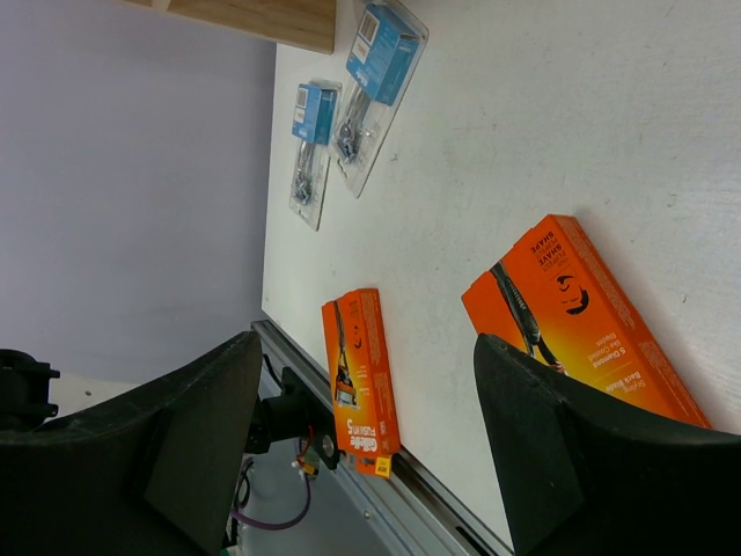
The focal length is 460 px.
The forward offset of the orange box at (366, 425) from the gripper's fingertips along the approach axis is 111 millimetres.
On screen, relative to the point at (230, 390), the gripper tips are higher.
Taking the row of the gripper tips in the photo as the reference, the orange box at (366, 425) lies below it.
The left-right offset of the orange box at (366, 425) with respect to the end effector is 1 millimetre to the right.
